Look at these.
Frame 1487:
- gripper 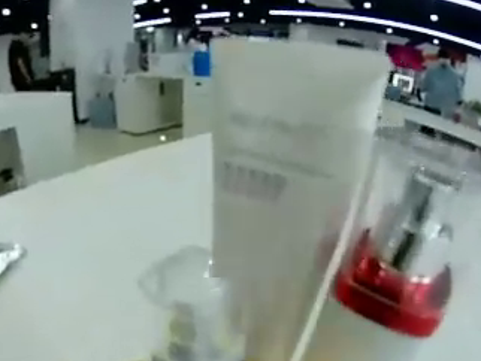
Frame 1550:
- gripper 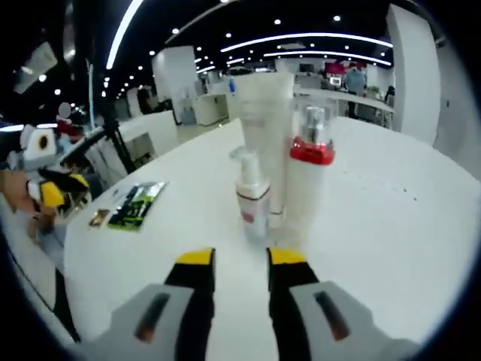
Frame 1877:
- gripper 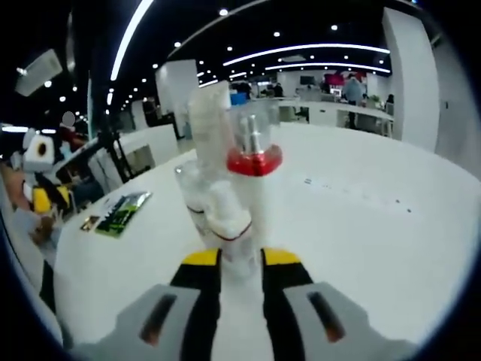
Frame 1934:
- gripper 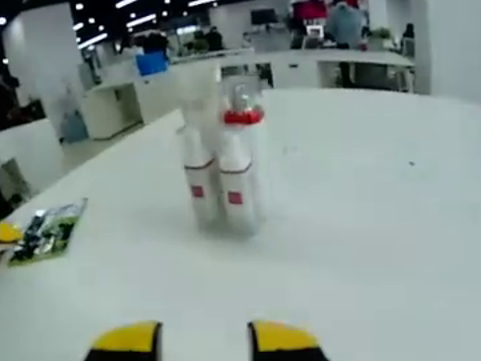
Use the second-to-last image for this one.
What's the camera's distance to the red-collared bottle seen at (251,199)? Looking through the camera, the red-collared bottle seen at (251,199) is about 0.116 metres away.
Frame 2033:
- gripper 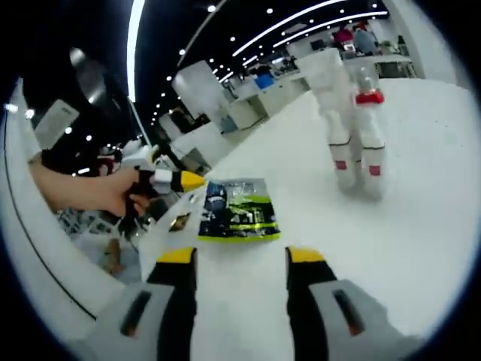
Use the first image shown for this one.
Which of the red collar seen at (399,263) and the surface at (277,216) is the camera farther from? Of the red collar seen at (399,263) and the surface at (277,216), the one farther from the camera is the surface at (277,216).
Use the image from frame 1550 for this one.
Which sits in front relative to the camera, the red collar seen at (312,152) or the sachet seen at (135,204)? Between the red collar seen at (312,152) and the sachet seen at (135,204), the one that comes first in depth is the red collar.
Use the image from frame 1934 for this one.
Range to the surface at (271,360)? Along the camera's viewing axis, the surface at (271,360) is 0.079 metres out.
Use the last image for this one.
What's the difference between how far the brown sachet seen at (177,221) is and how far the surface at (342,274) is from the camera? Subtracting the depth of the surface at (342,274) from that of the brown sachet seen at (177,221) gives 0.264 metres.
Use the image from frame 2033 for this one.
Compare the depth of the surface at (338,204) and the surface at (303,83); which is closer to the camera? Looking at the surface at (338,204) and the surface at (303,83), what sits nearer the lens is the surface at (338,204).
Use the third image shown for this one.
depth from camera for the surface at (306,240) From where the picture was taken, the surface at (306,240) is about 0.192 metres away.
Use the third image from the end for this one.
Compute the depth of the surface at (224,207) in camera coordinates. The distance from the camera to the surface at (224,207) is 0.106 metres.
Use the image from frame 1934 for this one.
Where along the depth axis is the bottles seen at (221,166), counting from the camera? From where the picture was taken, the bottles seen at (221,166) is about 0.274 metres away.
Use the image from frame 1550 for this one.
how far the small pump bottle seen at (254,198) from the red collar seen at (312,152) The estimated distance from the red collar seen at (312,152) to the small pump bottle seen at (254,198) is 0.067 metres.
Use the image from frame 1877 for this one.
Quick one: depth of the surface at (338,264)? The surface at (338,264) is at a depth of 0.147 metres.
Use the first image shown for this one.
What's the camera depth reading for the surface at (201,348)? The camera is separated from the surface at (201,348) by 0.085 metres.
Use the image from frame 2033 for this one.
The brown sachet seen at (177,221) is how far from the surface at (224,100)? The distance from the surface at (224,100) to the brown sachet seen at (177,221) is 4.275 metres.
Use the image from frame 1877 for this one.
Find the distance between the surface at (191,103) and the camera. The depth of the surface at (191,103) is 0.133 metres.
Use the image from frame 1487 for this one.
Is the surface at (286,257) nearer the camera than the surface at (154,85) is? Yes
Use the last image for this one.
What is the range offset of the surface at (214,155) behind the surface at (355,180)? Depth-wise, the surface at (214,155) exceeds the surface at (355,180) by 1.860 metres.
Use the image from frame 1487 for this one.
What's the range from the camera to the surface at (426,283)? In camera coordinates, the surface at (426,283) has a depth of 0.075 metres.
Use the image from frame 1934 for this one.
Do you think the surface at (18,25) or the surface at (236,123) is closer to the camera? Measured from the camera, the closer of the surface at (18,25) and the surface at (236,123) is the surface at (236,123).
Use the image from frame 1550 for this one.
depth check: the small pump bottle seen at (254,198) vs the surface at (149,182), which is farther Depth comparison of the small pump bottle seen at (254,198) and the surface at (149,182): the farther is the surface at (149,182).
